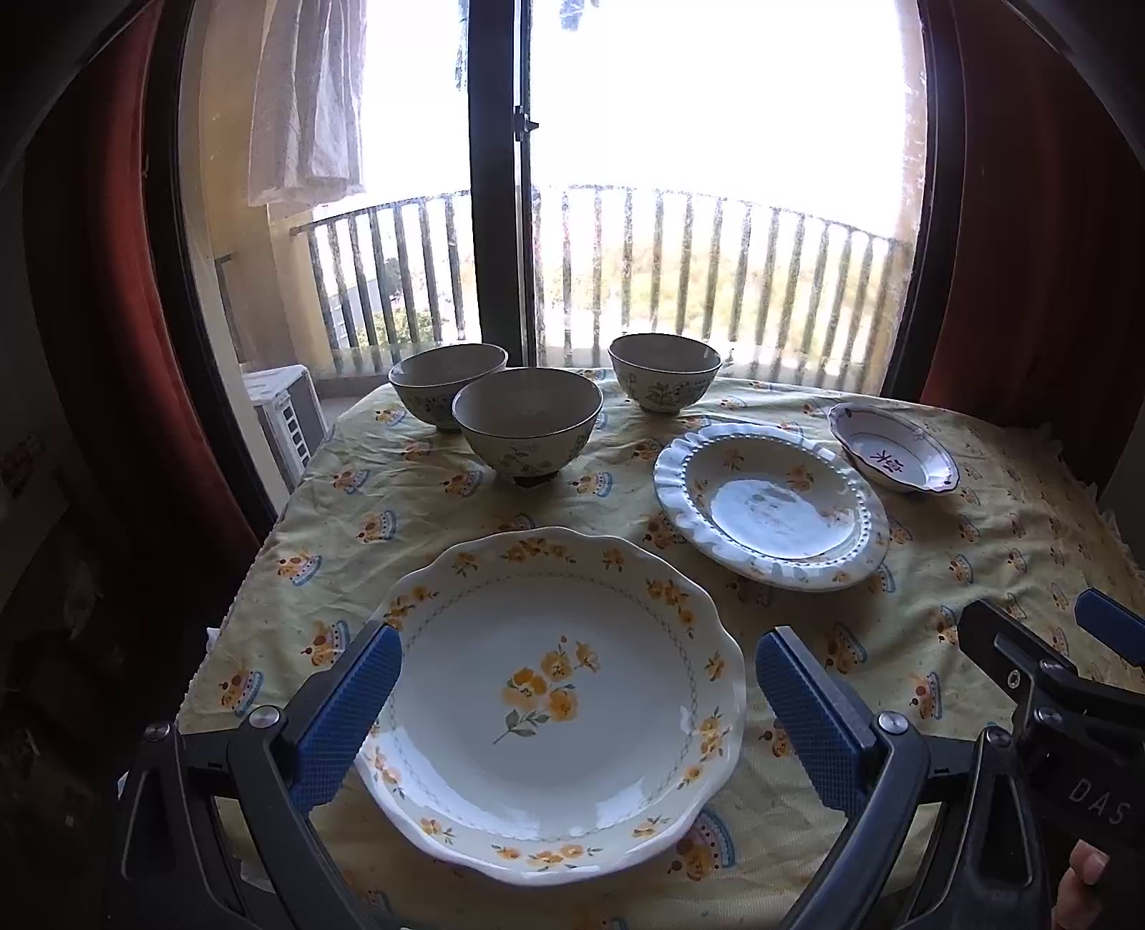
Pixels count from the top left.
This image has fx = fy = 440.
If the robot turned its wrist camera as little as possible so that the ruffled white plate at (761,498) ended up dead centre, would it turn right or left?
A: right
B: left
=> A
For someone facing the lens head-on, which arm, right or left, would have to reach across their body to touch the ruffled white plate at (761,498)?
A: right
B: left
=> A
